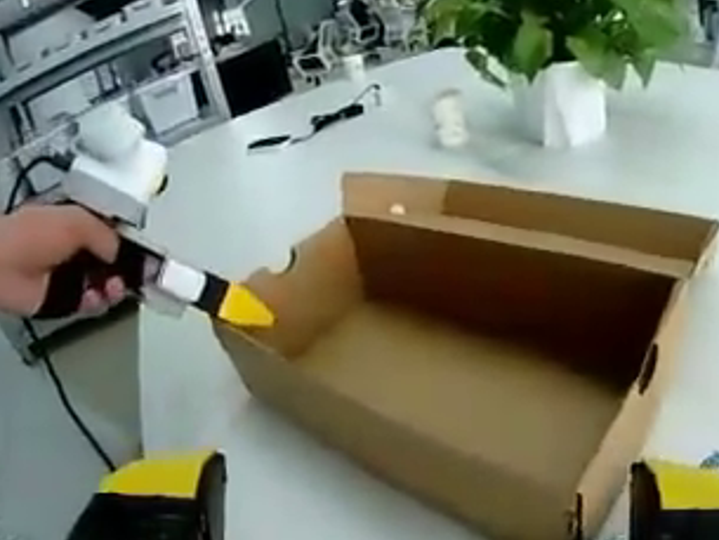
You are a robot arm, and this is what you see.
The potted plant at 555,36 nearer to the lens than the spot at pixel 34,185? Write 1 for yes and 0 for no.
1
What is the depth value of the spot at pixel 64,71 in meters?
Close to 2.29 meters.
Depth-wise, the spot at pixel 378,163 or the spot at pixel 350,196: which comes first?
Looks like the spot at pixel 350,196.
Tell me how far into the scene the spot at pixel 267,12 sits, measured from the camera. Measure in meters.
I'd say 5.74 meters.
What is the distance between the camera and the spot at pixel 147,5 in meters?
It's about 2.84 meters away.
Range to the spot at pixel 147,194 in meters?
I'd estimate 0.32 meters.
